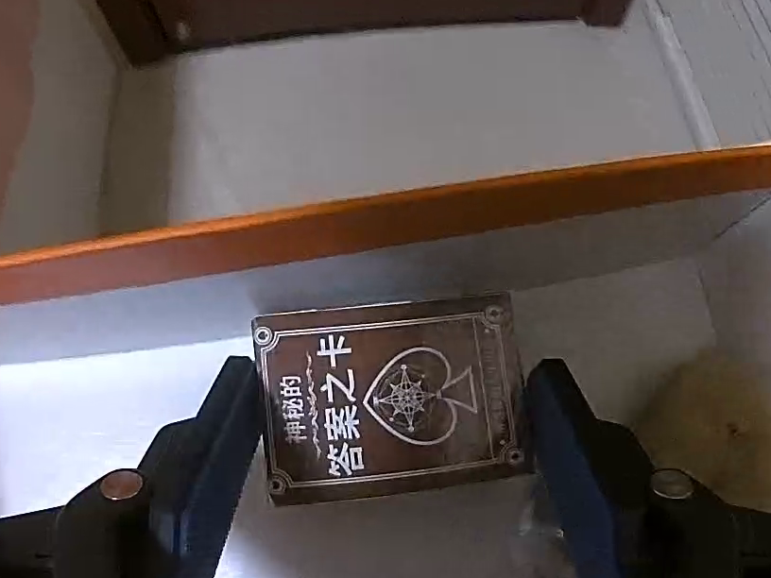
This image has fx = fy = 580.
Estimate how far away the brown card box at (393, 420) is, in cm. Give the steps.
Real size: about 3.9 cm
Edges: (382, 305), (401, 491)
Size in the image = sqrt((401 - 382)^2 + (491 - 305)^2) = 187 px
Depth = focal length * real size / size in the image = 580 * 3.9 / 187 = 12.1 cm
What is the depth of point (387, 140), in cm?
80.8
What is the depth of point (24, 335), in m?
0.114
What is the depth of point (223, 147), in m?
0.805
